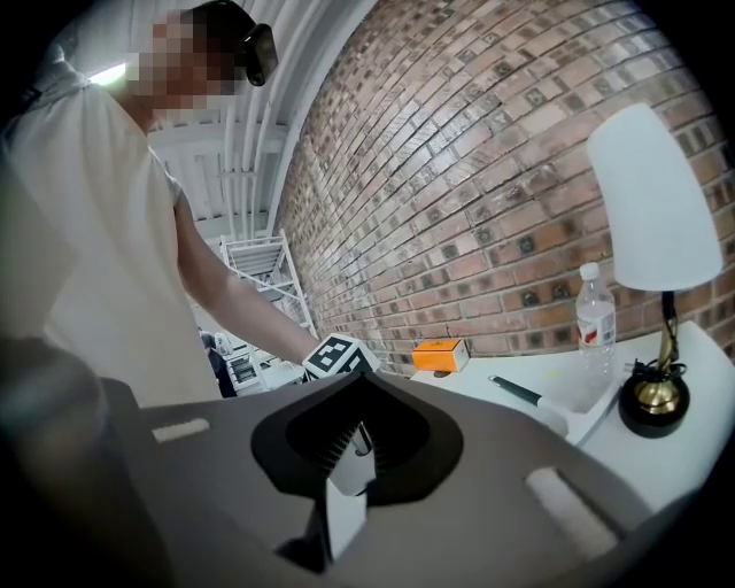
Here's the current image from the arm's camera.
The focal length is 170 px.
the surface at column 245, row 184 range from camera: 139.9 centimeters
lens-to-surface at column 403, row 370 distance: 76.3 centimeters
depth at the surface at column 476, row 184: 35.8 centimeters
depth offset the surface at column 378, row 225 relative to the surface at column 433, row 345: 12.6 centimeters
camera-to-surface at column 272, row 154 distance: 132.0 centimeters
